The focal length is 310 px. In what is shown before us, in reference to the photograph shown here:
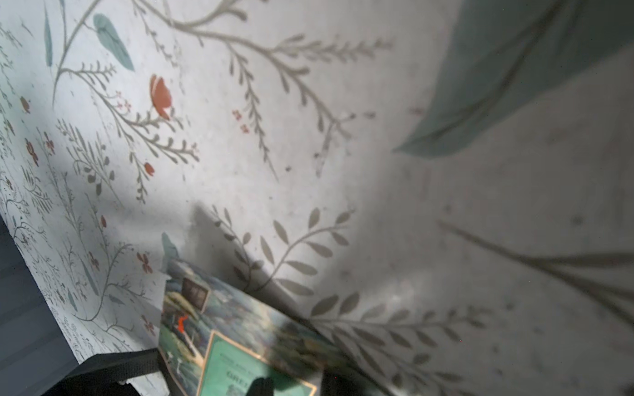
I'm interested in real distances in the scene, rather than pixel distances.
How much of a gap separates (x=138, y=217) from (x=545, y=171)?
0.473 ft

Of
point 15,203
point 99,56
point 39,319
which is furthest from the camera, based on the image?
point 39,319

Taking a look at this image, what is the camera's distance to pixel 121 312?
0.20 meters

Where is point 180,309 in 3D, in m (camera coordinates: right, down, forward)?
(-0.056, 0.042, 0.119)

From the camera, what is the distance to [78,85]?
4.92 inches

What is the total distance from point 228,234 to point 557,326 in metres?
0.08

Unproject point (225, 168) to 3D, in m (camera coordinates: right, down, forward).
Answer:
(-0.027, -0.008, 0.088)

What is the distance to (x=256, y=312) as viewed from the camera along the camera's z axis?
0.10m

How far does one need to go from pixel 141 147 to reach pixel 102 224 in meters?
0.08

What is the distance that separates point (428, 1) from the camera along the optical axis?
1.94 inches

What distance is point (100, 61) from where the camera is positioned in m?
0.11

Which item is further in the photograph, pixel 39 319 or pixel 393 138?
pixel 39 319

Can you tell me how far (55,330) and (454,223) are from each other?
23.72 inches

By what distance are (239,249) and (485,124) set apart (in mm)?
75

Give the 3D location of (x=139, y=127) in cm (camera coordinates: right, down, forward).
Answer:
(-6.4, -2.3, 10.8)

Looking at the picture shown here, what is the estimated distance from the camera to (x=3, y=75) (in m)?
0.18

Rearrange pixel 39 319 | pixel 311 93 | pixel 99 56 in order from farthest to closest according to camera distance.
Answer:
1. pixel 39 319
2. pixel 99 56
3. pixel 311 93

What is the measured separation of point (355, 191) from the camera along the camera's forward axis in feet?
0.22

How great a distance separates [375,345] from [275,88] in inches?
2.51

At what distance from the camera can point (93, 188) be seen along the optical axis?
6.04 inches

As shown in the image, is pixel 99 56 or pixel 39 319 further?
pixel 39 319

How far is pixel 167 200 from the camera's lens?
0.11 meters

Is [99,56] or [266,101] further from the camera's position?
[99,56]
